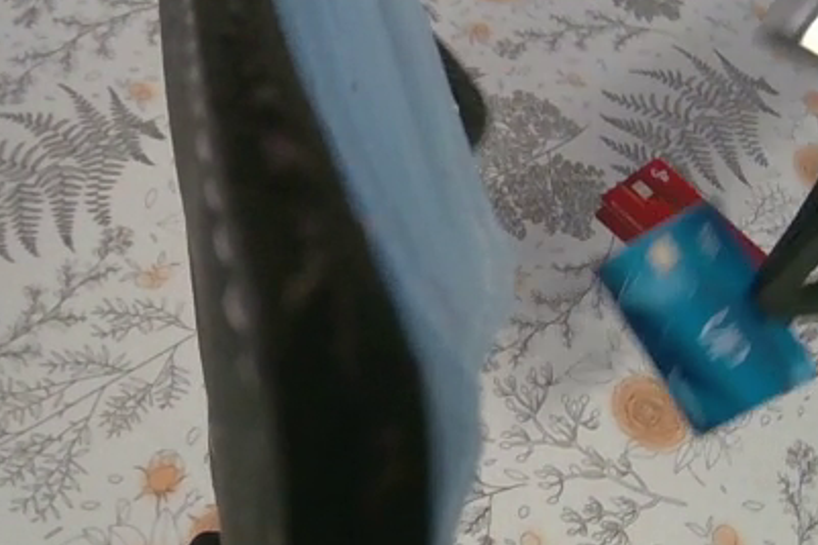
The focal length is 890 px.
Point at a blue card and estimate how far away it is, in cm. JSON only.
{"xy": [731, 356], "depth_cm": 34.5}
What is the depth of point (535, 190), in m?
0.498
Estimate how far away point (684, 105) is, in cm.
54.4
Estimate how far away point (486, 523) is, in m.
0.397
